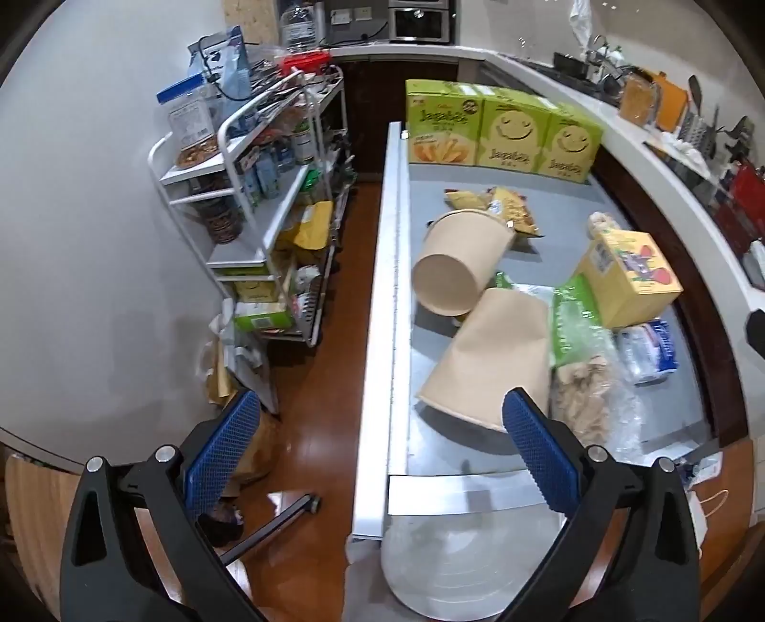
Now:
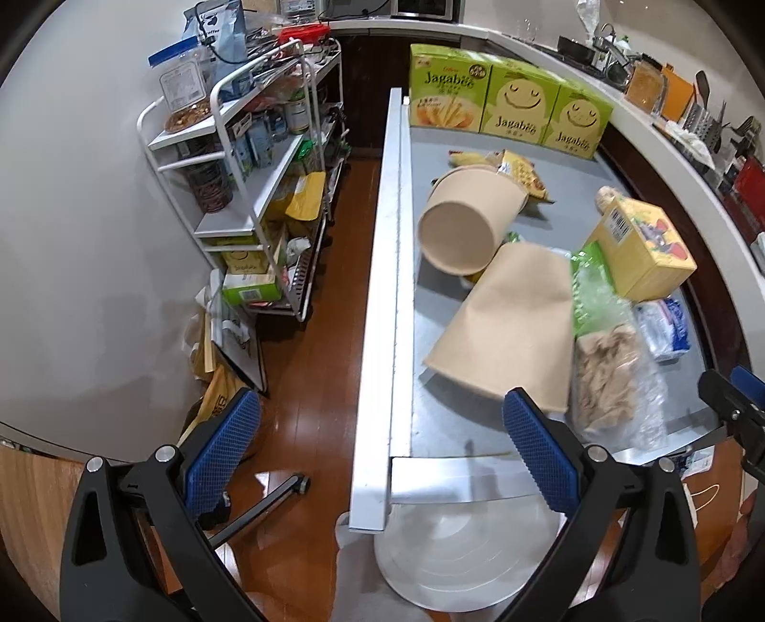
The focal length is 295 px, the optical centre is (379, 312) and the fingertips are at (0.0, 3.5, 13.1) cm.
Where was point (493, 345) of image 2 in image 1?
[477, 380]
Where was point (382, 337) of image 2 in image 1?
[381, 371]
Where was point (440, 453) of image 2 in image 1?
[433, 472]
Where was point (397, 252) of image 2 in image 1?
[394, 295]
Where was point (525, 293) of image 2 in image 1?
[504, 334]
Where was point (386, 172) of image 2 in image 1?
[385, 214]
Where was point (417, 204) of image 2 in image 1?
[415, 246]
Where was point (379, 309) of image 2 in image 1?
[379, 346]
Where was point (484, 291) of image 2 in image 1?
[467, 333]
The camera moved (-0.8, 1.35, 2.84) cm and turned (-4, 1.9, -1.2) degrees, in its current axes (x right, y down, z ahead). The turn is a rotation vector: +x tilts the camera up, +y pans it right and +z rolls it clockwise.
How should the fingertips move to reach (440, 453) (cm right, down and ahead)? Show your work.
Match in image 1: (433, 472)
Lens distortion: noticeable, but triangulation still works here
Without the rotation = (433, 472) rotated by (4, -1.9, 1.2) degrees = (418, 446)
Parallax in x = 418 - 440 = -22 px
Pixels from centre = 418 - 379 = 39 px
Depth = (focal length * move right - pixels from centre * move ahead) / parallax = (295 * (-0.8) - 39 * 2.84) / (-22) = (-236 - 110.76) / (-22) = -346.76 / (-22) = 15.8 cm
Right of the camera: about 3.6 cm
Down from the camera: about 8.4 cm
From the fingertips = (right, down, depth) - fingertips = (3.6, 8.4, 15.8) - (0.0, 3.5, 13.1) = (3.6, 4.9, 2.7) cm
Is that point where the fingertips would close? no
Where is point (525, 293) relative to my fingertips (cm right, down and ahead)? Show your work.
Match in image 1: (504, 334)
Lens distortion: too large to triangulate
Depth by eye: about 14.8 cm
Right of the camera: about 8.0 cm
Down from the camera: about -1.1 cm
From the fingertips = (right, down, depth) - fingertips = (8.0, -1.1, 14.8) - (0.0, 3.5, 13.1) = (8.0, -4.6, 1.7) cm
Is that point where the fingertips would close? no
